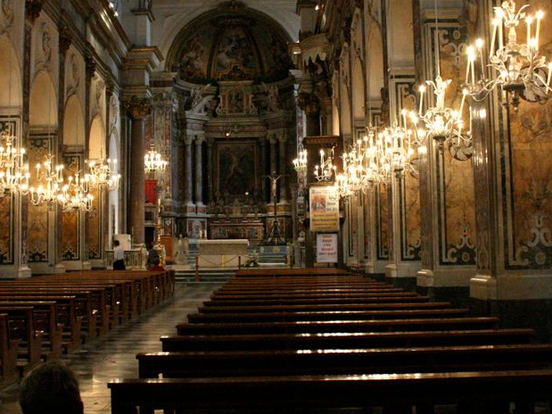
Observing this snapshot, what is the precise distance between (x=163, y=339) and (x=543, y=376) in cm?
232

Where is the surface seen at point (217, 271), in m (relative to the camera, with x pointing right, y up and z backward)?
(-2.14, -2.34, -25.98)

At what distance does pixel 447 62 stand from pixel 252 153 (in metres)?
27.2

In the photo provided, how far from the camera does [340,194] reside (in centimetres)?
1760

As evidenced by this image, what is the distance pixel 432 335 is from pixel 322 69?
19975mm

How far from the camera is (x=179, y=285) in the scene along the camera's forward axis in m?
24.1

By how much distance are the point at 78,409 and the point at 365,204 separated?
13.8 metres

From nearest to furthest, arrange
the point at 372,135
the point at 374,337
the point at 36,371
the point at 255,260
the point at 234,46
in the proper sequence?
the point at 36,371 → the point at 374,337 → the point at 372,135 → the point at 255,260 → the point at 234,46

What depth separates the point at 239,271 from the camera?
70.2 ft

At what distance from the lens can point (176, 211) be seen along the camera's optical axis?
3423 centimetres

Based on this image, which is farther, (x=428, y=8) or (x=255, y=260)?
(x=255, y=260)

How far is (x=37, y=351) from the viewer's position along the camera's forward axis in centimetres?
819

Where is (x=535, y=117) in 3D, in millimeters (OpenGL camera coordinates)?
(2606, 904, -7292)

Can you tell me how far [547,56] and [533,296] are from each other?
2377 millimetres

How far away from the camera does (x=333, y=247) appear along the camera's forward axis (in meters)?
18.5

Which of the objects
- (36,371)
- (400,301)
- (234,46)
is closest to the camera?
(36,371)

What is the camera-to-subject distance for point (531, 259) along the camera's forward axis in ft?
23.6

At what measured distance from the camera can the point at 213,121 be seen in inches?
1423

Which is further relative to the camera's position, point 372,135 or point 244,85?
point 244,85

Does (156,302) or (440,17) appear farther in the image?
(156,302)

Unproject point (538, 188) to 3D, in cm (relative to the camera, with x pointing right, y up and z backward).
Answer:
(261, 19, -725)

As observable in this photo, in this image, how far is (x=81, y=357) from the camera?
8.87 metres

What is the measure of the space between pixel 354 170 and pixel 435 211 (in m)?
5.52
